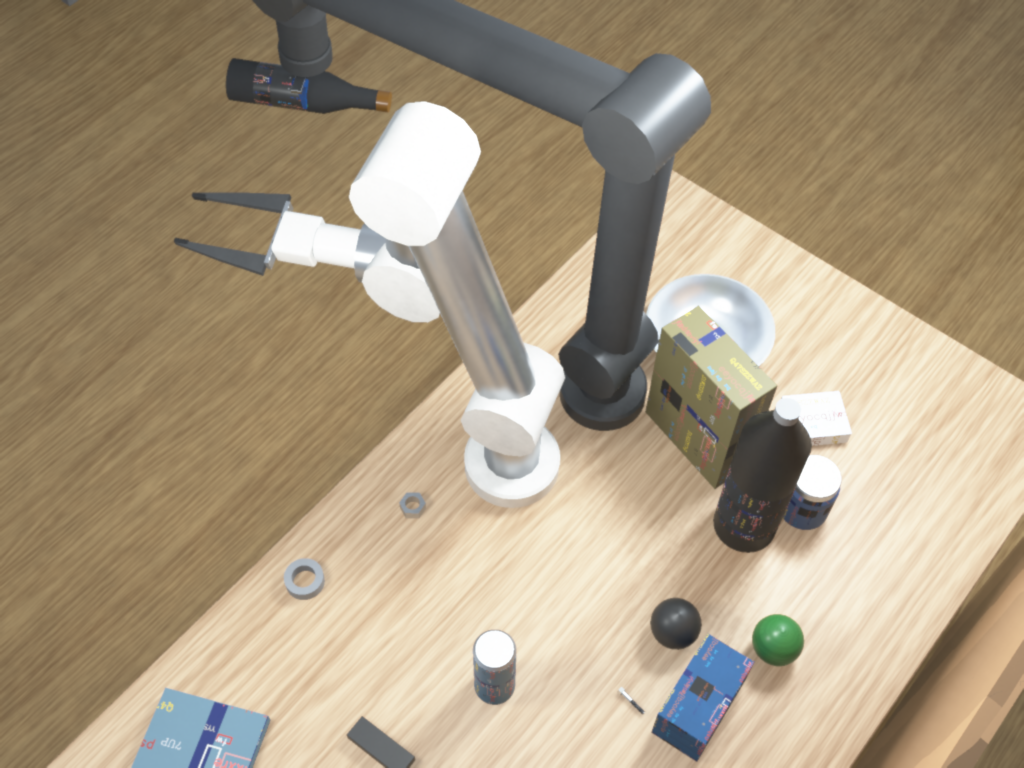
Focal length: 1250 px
Question: For this image, determine the depth of the jar located at (814, 494). Tell me briefly.
Answer: About 1.66 m.

Question: For this image, determine the depth of the nut located at (413, 512). Tell me briefly.
Answer: About 1.73 m.

Question: For this image, determine the depth of the point at (173, 640). Tell me briefly.
Answer: About 2.36 m.

Question: For this image, determine the depth of the ball located at (675, 623). Tell me briefly.
Answer: About 1.60 m.

Question: For this image, determine the depth of the point at (695, 724). Tell me briefly.
Answer: About 1.52 m.

